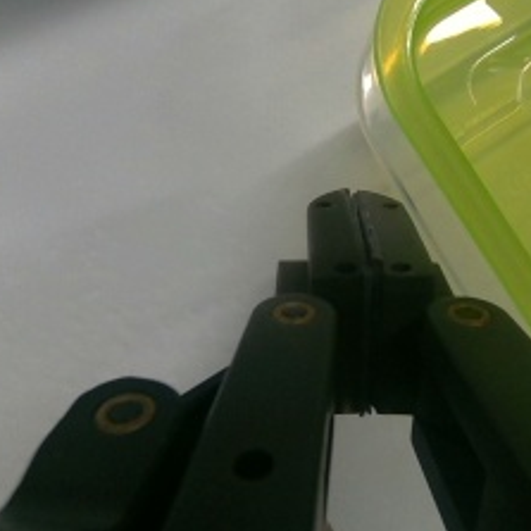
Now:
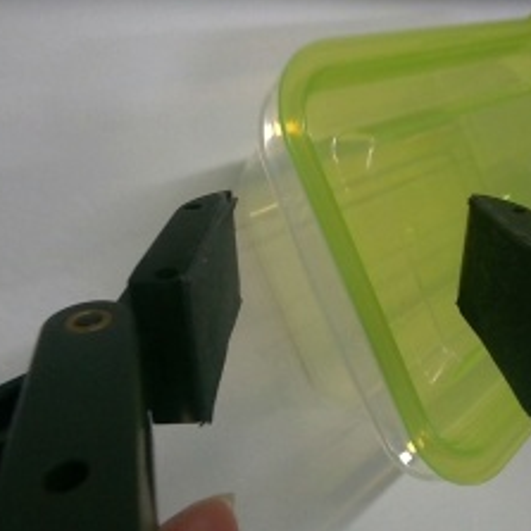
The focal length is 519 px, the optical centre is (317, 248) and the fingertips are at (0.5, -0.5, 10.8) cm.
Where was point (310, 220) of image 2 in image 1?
[431, 186]
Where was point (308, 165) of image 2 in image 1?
[419, 119]
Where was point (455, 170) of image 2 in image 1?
out of view
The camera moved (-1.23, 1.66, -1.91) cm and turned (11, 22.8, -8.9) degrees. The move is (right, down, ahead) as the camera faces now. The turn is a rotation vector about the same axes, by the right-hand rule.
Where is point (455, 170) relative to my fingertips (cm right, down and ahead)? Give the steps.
In image 1: out of view, so can't triangulate
Depth by eye ≈ 20.9 cm
Right of the camera = (x - centre x) * depth / focal length = (455 - 317) * 20.9 / 519 = 5.6 cm
Down from the camera = (y - centre y) * depth / focal length = (170 - 248) * 20.9 / 519 = -3.1 cm
From the fingertips = (right, down, depth) - fingertips = (5.6, -3.1, 20.9) - (0.5, -0.5, 10.8) = (5.1, -2.6, 10.1) cm
If I closed now, would that point be between the fingertips? no
